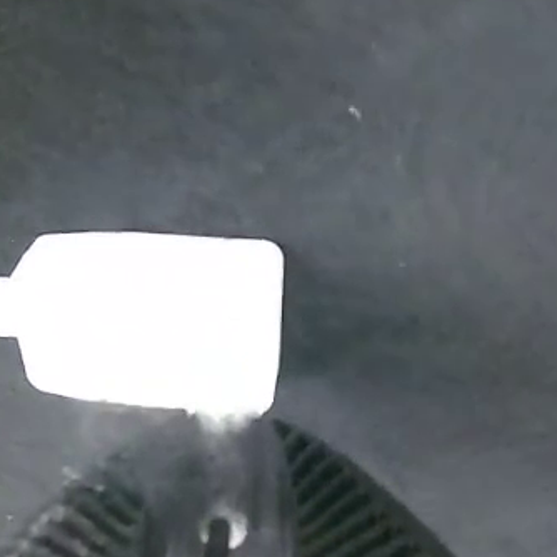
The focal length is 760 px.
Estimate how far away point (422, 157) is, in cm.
13.2
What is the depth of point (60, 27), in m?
0.13
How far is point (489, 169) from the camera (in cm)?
13.2
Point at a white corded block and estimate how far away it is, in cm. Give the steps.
Pixel: (135, 319)
Edge pixels: (129, 404), (138, 234)
Size in pixels = √((138 − 129)² + (404 − 234)²) = 170 px
Real size ≈ 3.2 cm
Distance = focal length × real size ÷ size in pixels = 760 × 3.2 ÷ 170 = 14.3 cm
